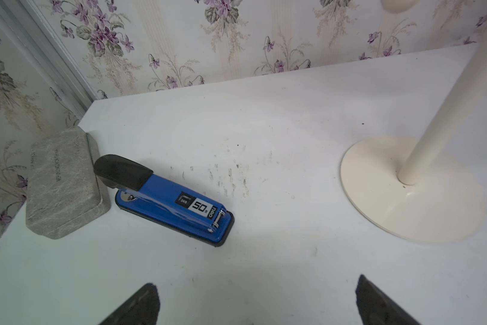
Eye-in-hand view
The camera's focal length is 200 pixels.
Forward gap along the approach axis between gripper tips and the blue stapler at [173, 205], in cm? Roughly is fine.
About 10 centimetres

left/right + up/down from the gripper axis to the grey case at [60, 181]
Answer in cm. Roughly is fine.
Left 23 centimetres, down 2 centimetres

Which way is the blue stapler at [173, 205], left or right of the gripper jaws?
Left

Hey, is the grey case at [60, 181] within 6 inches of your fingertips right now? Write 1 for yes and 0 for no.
0

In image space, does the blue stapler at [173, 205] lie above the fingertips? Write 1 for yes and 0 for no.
1

